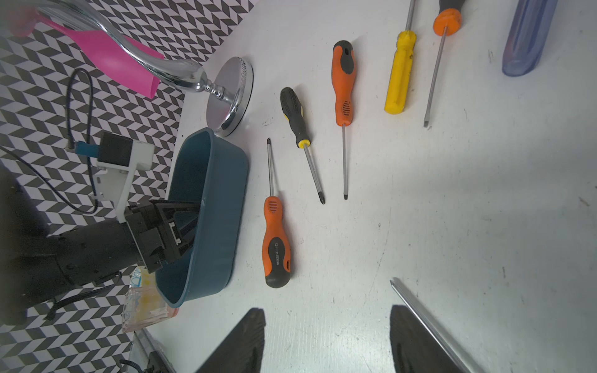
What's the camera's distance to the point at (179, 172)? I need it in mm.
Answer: 383 mm
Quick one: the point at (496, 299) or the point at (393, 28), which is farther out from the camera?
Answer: the point at (393, 28)
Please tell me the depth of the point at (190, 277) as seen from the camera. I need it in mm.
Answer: 262 mm
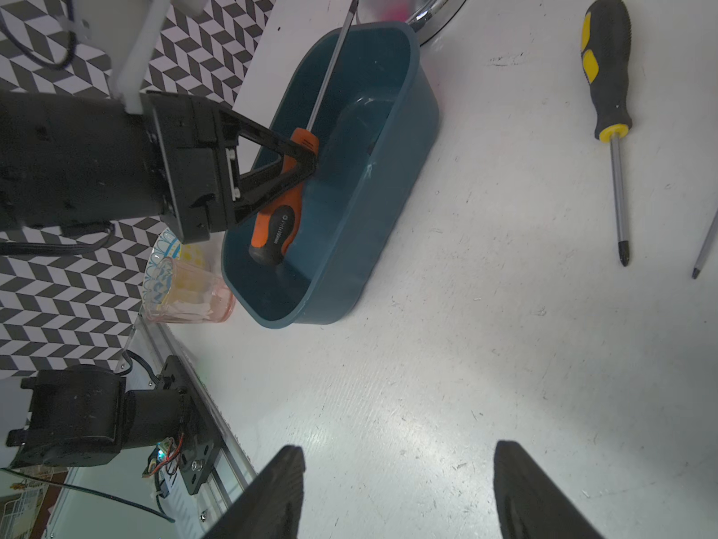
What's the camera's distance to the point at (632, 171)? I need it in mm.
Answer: 167 mm
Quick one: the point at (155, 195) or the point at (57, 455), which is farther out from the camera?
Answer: the point at (57, 455)
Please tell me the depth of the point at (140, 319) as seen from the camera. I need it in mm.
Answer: 579 mm
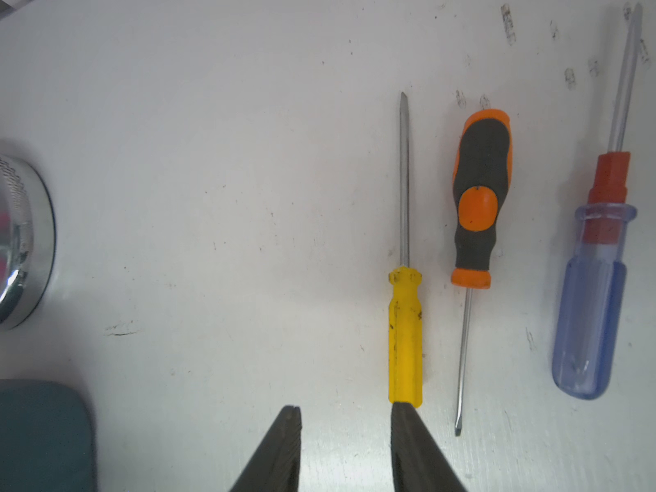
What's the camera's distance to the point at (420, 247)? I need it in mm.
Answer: 158 mm
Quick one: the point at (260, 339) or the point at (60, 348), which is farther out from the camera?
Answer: the point at (60, 348)
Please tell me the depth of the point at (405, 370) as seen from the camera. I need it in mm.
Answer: 142 mm
